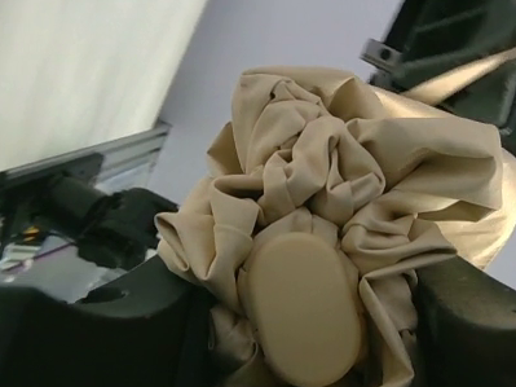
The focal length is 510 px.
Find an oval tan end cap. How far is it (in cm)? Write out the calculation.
Position in the image: (300, 298)
Opposite edges: (276, 238), (331, 383)
Apparent span = √((331 - 276)² + (383 - 238)²) = 155 px
Actual span ≈ 2.5 cm
Depth = focal length · actual span / apparent span = 510 · 2.5 / 155 = 8.2 cm
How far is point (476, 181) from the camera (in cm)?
9.5
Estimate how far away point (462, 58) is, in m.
0.185
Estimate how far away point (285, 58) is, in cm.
82.4
